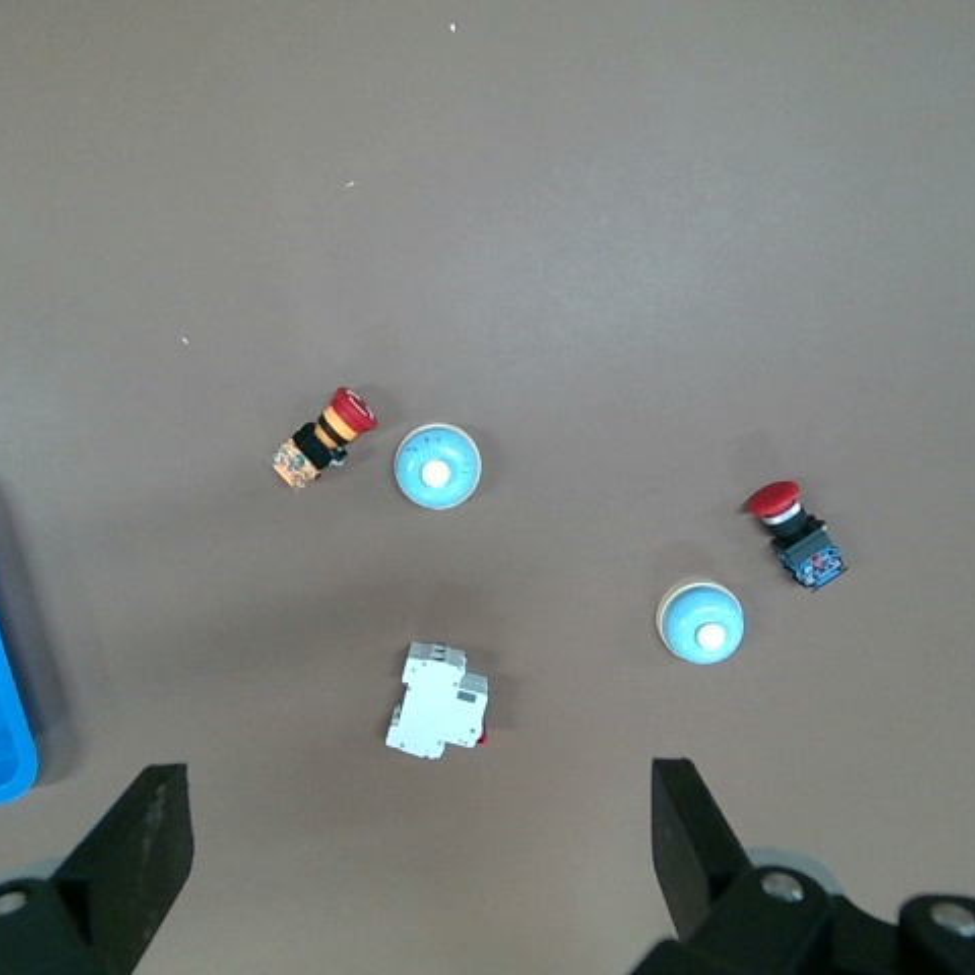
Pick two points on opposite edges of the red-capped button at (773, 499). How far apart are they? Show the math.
True size ≈ 3.8 cm
Opposite edges: (750, 511), (800, 487)
Size in pixels = √((800 − 750)² + (511 − 487)²) = 55 px
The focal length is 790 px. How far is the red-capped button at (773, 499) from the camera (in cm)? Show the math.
Depth = focal length × true size / size in pixels = 790 × 3.8 / 55 = 54.6 cm
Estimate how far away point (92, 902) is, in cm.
11.3
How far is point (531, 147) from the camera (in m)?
0.555
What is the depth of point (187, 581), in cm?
61.1
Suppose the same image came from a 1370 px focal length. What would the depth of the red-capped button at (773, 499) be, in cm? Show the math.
Depth = focal length × true size / size in pixels = 1370 × 3.8 / 55 = 94.7 cm
